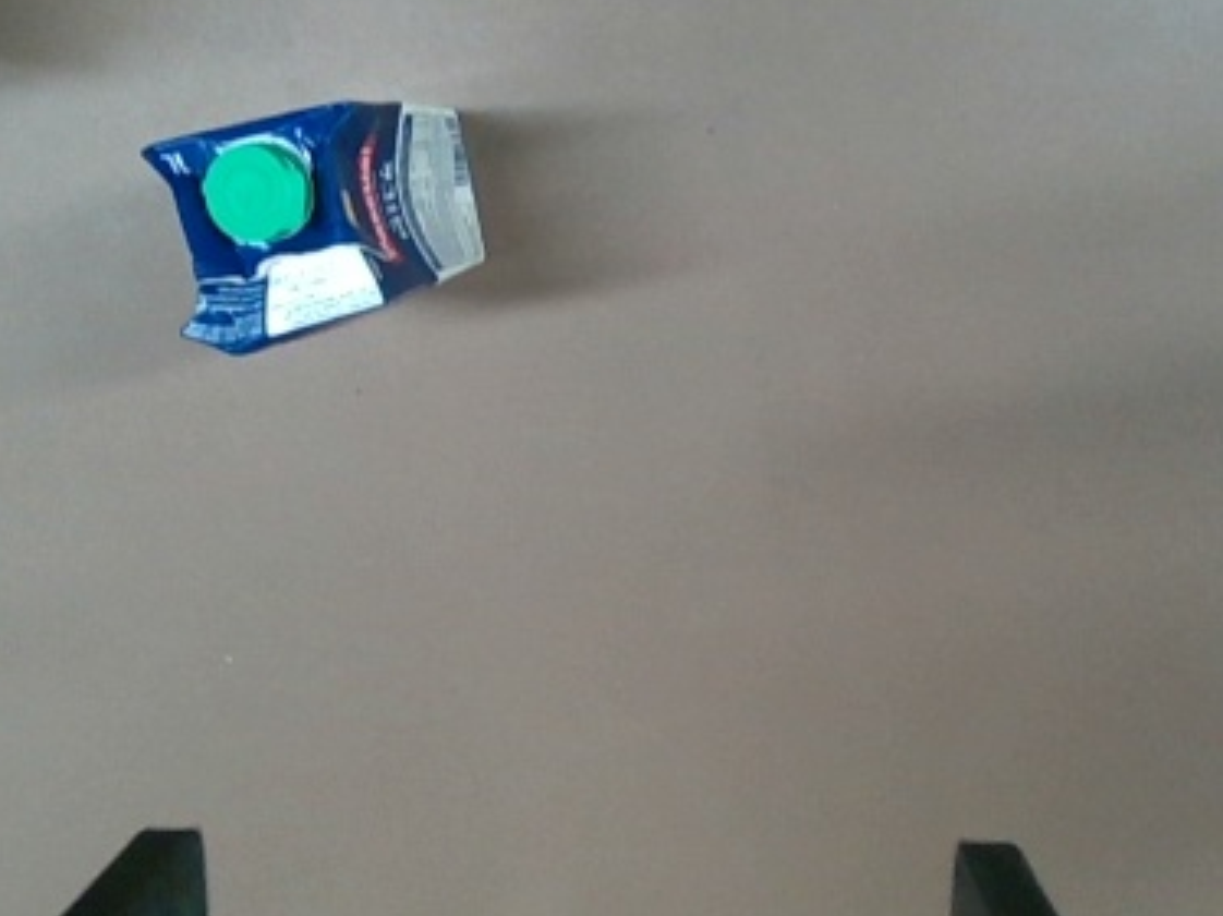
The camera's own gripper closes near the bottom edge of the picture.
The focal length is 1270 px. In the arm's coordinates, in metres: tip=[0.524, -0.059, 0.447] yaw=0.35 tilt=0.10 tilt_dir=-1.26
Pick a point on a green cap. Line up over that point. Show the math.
Green cap: pixel (253, 188)
Going straight down, the gripper lands at: (643, 388)
Offset right in the picture ~ -0.115 m
Offset up in the picture ~ 0.095 m
Picture right, in the arm's axes = (cos(yaw), sin(yaw)) = (cos(0.35), sin(0.35)) = (0.939, 0.343)
Picture up, in the arm's axes = (-sin(yaw), cos(yaw)) = (-0.343, 0.939)
Move = offset right * picture right + offset up * picture up = -0.115 * (0.939, 0.343) + 0.095 * (-0.343, 0.939) = (-0.141, 0.050) m
Goal = tip + move = (0.524, -0.059) + (-0.141, 0.050) = (0.383, -0.009) m
Length of the move = sqrt((-0.141)**2 + 0.050**2) = 0.150 m
Lined up to begin with (within 0.02 m)? 0.150 >= 0.02, so no
